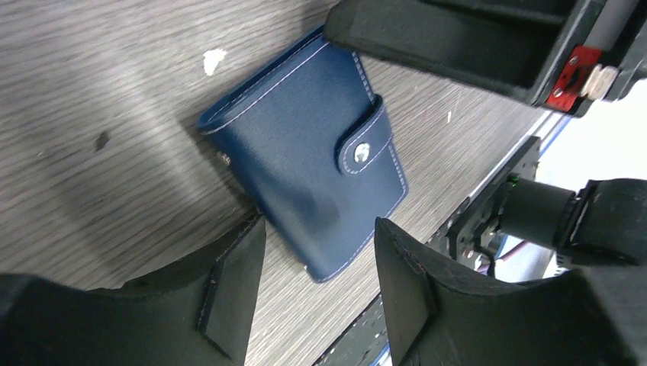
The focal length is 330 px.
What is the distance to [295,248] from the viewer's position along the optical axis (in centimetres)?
15.2

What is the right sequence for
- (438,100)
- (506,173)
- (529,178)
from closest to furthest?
(438,100) → (506,173) → (529,178)

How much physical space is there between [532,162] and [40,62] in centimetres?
45.2

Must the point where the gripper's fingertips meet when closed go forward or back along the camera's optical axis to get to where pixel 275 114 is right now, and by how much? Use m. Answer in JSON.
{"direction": "back", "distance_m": 0.024}

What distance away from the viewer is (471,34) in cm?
11.1

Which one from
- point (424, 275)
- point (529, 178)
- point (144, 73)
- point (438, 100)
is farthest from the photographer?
point (529, 178)

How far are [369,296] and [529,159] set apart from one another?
0.277 metres

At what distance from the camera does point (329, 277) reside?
168 millimetres

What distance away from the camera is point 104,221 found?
0.356 ft

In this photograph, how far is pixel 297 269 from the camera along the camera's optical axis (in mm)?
180

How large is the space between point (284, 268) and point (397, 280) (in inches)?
3.25

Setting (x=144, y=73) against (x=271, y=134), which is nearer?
(x=144, y=73)

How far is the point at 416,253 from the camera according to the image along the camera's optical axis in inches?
3.91

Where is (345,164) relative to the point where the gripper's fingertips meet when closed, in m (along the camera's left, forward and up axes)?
(-0.013, 0.003, 0.027)

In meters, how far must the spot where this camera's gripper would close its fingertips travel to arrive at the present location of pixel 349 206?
0.023

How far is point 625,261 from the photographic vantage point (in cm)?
25.3

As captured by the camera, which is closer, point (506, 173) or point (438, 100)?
point (438, 100)

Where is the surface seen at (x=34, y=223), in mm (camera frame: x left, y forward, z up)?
(85, 96, -12)

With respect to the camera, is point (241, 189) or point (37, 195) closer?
point (37, 195)

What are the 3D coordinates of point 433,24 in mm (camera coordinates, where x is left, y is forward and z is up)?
(-38, 115, 56)

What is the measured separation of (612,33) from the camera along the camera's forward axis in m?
0.098

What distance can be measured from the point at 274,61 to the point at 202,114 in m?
0.034

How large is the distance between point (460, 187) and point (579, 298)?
0.911 ft

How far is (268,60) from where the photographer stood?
0.438ft

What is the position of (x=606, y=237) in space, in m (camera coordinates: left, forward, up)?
(-0.228, 0.262, -0.043)

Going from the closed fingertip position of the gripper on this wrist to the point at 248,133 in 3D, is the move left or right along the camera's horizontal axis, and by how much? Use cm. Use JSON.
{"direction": "left", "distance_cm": 2.4}

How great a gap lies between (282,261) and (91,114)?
4.17 inches
